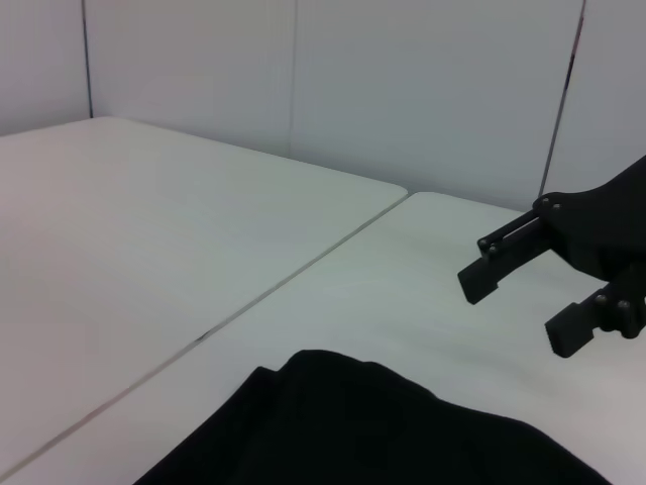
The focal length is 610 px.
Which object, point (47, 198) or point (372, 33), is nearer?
point (47, 198)

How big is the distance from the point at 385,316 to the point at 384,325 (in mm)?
16

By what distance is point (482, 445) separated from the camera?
1.237ft

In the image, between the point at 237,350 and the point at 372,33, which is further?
the point at 372,33

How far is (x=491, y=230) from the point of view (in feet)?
2.481

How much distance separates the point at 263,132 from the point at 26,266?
50.6 cm

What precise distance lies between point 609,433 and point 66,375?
14.76 inches

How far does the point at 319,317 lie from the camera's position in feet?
1.750

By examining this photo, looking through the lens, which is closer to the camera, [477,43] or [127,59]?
[477,43]

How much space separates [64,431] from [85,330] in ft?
0.372

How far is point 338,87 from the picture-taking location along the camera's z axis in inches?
35.95

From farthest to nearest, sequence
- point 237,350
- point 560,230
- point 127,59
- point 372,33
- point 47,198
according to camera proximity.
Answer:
point 127,59 → point 372,33 → point 47,198 → point 237,350 → point 560,230

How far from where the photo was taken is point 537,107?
2.622 feet

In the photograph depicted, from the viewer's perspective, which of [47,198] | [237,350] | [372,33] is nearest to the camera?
[237,350]

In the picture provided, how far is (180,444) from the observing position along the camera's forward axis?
14.96 inches

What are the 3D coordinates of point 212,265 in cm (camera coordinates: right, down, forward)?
(-10.2, 1.8, 60.6)

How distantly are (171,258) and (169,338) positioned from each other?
0.145m

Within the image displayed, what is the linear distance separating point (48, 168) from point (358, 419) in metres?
0.608

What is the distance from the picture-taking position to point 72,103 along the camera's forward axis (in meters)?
1.063

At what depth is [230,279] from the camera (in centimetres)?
58.3

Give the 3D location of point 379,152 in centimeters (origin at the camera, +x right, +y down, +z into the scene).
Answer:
(9.4, -14.1, 92.0)

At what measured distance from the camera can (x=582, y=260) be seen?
0.365m

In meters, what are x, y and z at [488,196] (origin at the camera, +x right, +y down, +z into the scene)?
(0.241, -0.070, 0.869)
